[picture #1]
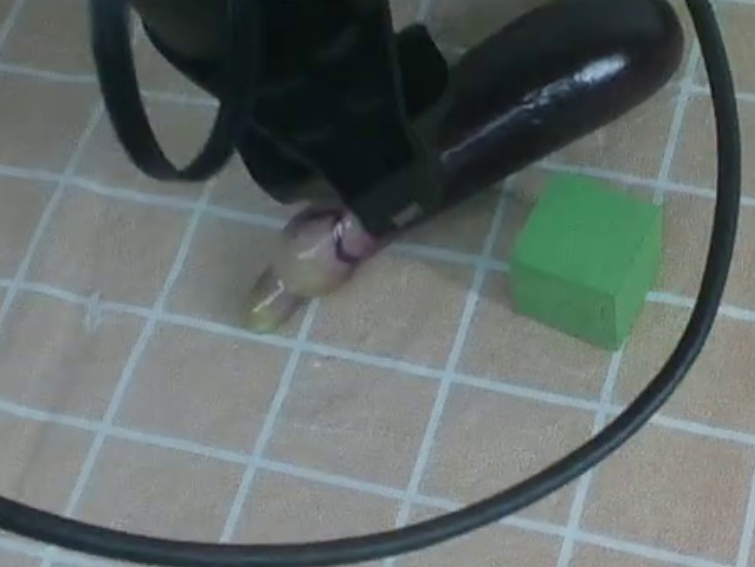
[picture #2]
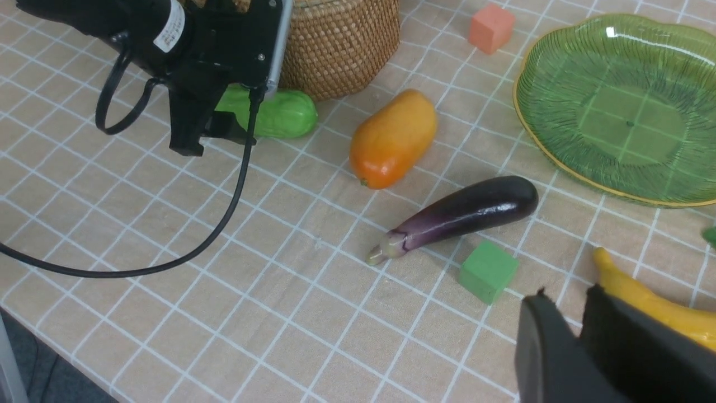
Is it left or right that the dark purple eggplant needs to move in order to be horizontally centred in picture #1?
left
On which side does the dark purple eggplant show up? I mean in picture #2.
right
